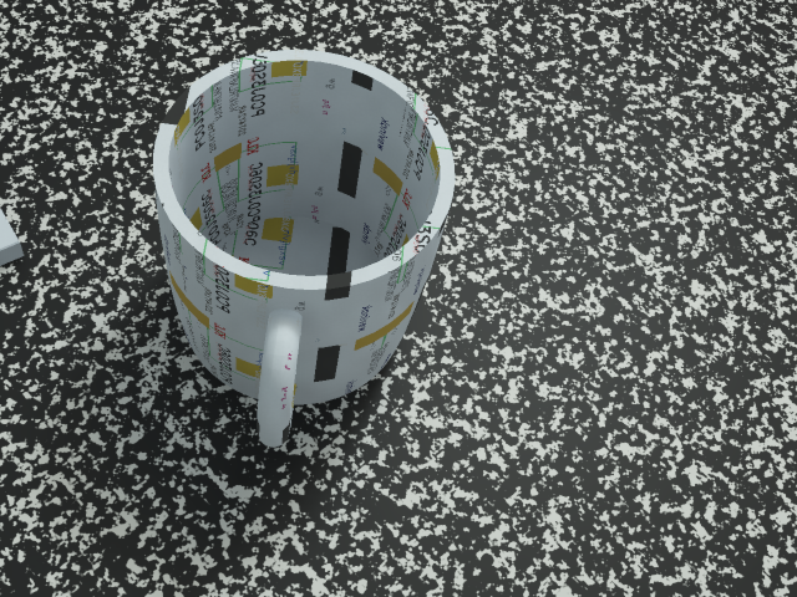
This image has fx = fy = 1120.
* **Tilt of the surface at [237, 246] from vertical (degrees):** 90
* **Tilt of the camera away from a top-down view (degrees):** 32
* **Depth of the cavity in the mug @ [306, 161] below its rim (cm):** 8.1
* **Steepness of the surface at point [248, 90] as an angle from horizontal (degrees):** 90
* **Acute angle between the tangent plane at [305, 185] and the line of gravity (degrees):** 5
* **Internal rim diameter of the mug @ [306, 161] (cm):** 8.2
